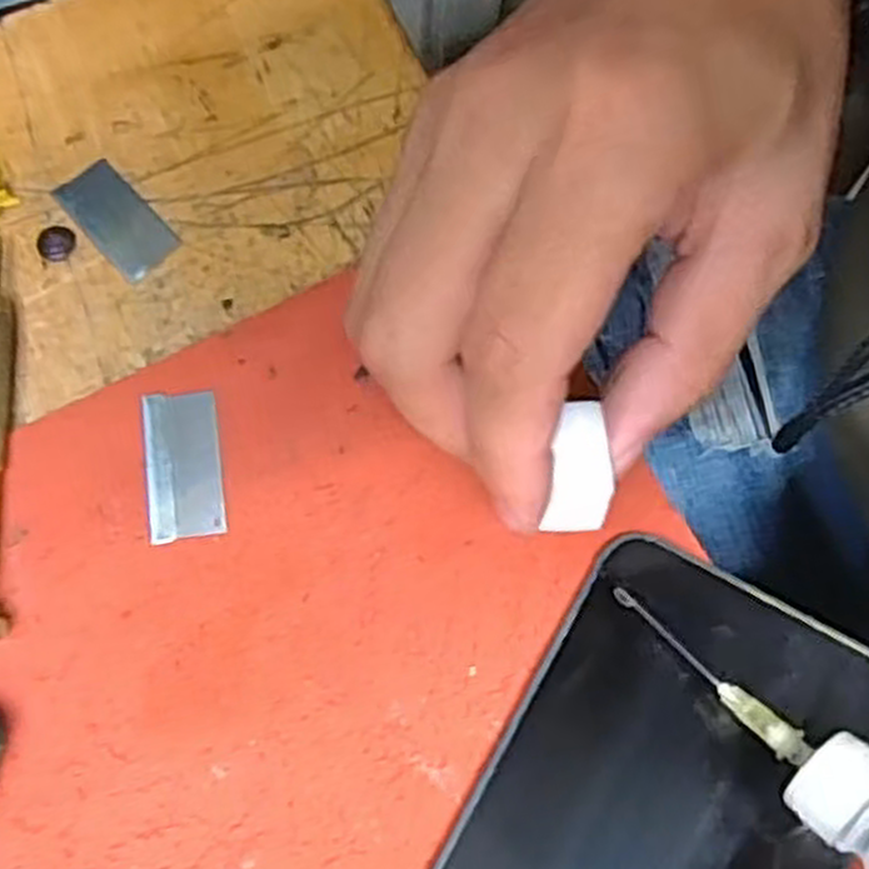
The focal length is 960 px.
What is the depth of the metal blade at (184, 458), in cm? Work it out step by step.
Endpoints: (179, 393), (189, 538)
Physical size ≈ 3.7 cm
Size in pixels = √((189 − 179)² + (538 − 393)²) = 145 px
Distance = focal length × physical size ÷ size in pixels = 960 × 3.7 ÷ 145 = 24.5 cm
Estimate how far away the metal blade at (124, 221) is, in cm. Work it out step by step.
Endpoints: (75, 176), (158, 266)
Physical size ≈ 3.4 cm
Size in pixels = √((158 − 75)² + (266 − 176)²) = 122 px
Distance = focal length × physical size ÷ size in pixels = 960 × 3.4 ÷ 122 = 26.8 cm
